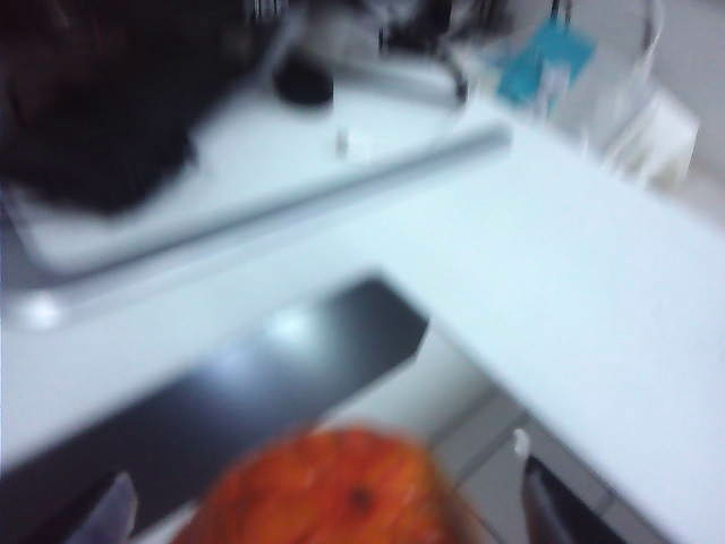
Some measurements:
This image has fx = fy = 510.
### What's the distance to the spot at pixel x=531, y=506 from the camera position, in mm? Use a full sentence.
The distance from the camera to the spot at pixel x=531, y=506 is 85 mm.

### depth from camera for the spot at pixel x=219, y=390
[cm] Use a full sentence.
In this image, the depth of the spot at pixel x=219, y=390 is roughly 19.0 cm.

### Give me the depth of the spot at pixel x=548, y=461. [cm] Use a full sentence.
From the viewpoint of this photo, the spot at pixel x=548, y=461 is 19.3 cm away.

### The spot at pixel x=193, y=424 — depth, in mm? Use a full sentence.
The spot at pixel x=193, y=424 appears at a camera distance of 179 mm.

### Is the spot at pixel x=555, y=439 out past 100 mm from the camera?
Yes.

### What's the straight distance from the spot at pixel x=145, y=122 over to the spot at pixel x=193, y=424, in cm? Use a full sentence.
The spot at pixel x=193, y=424 lies at a distance from the spot at pixel x=145, y=122 of about 15.3 cm.

